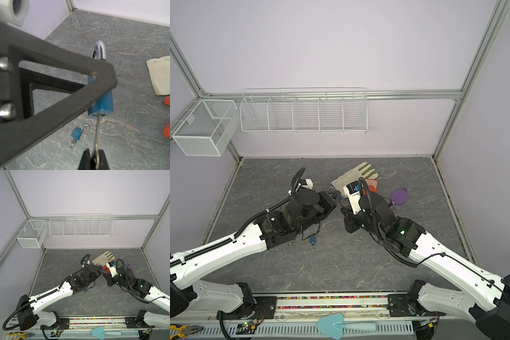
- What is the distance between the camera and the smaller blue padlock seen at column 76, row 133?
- Looks like 36.2 centimeters.
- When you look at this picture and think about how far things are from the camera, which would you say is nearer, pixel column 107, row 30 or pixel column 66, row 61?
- Pixel column 66, row 61 is in front.
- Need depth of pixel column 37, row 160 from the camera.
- The depth is 36.7 centimeters.
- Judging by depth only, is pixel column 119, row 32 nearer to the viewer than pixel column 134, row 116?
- no
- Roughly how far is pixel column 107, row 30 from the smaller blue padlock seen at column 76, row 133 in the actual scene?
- The distance is about 44.6 centimeters.
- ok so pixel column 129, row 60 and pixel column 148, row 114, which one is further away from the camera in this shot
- Pixel column 129, row 60 is the farther one.
